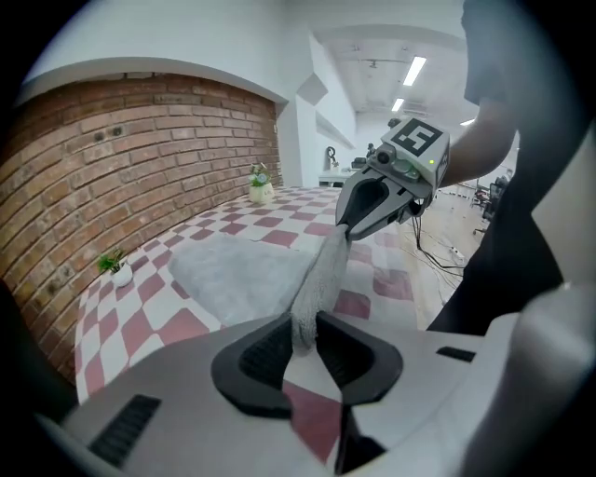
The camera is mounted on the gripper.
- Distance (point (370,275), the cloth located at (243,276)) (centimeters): 22.0
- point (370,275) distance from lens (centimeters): 21.9
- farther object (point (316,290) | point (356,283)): point (356,283)
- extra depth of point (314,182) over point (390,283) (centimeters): 118.1
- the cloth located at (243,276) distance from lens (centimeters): 23.7
